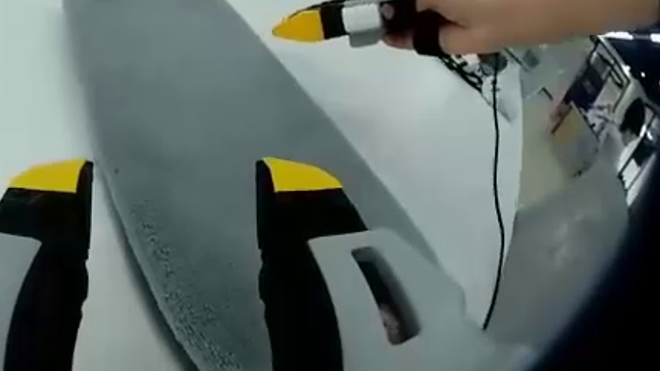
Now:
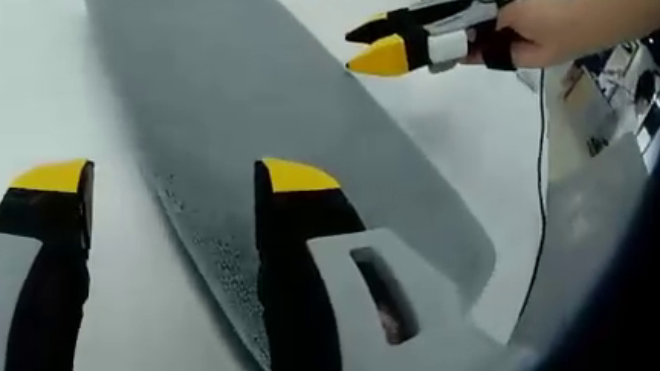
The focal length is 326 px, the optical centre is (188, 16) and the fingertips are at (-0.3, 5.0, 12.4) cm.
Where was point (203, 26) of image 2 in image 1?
[166, 31]
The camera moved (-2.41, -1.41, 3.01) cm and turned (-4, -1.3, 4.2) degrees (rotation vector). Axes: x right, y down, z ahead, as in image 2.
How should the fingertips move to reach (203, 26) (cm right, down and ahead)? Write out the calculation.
In image 1: (166, 31)
Lens distortion: small
With the camera's turn undone = (166, 31) rotated by (4, 1.3, -4.2) degrees = (174, 10)
Parallax in x = 174 - 203 = -29 px
Pixels from centre = 174 - 188 = -14 px
Depth = (focal length · move right - pixels from centre · move ahead) / parallax = (326 · (-2.41) - (-14) · 3.01) / (-29) = (-785.66 - (-42.14)) / (-29) = -743.52 / (-29) = 25.6 cm
Right of the camera = (x - centre x) · depth / focal length = (203 - 188) · 25.6 / 326 = 1.2 cm
Down from the camera = (y - centre y) · depth / focal length = (26 - 16) · 25.6 / 326 = 0.8 cm
From the fingertips = (right, down, depth) - fingertips = (1.2, 0.8, 25.6) - (-0.3, 5.0, 12.4) = (1.5, -4.2, 13.2) cm
Between the fingers? no
